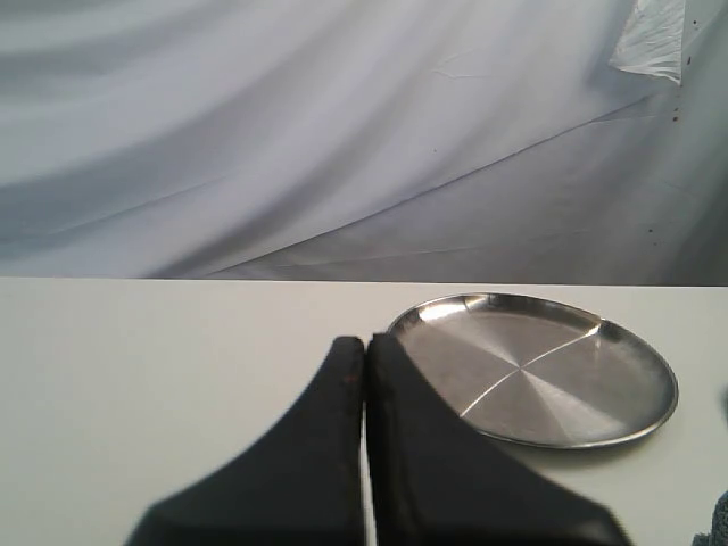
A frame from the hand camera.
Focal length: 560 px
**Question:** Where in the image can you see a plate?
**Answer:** 546,370

